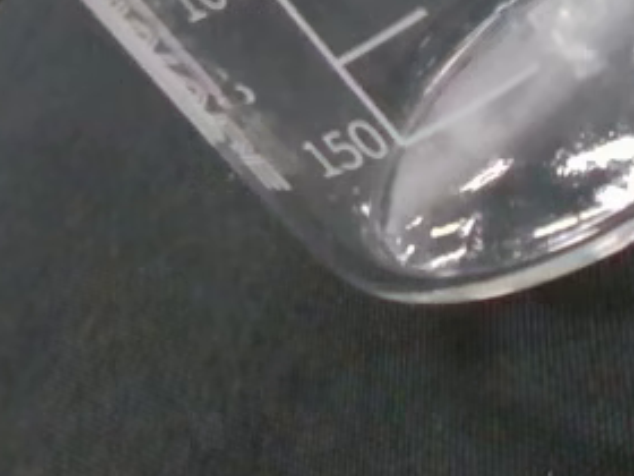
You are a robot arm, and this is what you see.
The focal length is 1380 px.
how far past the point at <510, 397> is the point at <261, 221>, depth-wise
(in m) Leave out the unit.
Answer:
0.046
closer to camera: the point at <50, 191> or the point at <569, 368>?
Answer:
point at <569, 368>
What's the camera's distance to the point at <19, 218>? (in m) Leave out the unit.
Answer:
0.224
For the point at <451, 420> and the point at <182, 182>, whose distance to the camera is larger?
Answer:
point at <182, 182>
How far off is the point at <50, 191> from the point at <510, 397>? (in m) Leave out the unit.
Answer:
0.110
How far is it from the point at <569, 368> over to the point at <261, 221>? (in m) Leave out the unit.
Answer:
0.058
